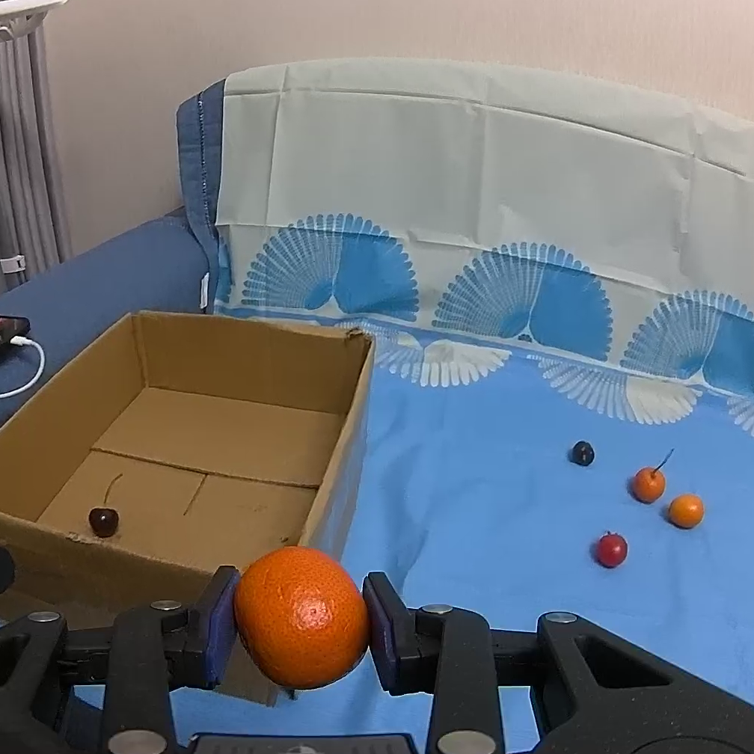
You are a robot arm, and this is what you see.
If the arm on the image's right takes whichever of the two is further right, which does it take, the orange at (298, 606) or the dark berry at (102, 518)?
the orange
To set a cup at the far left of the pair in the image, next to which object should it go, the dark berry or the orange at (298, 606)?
the dark berry
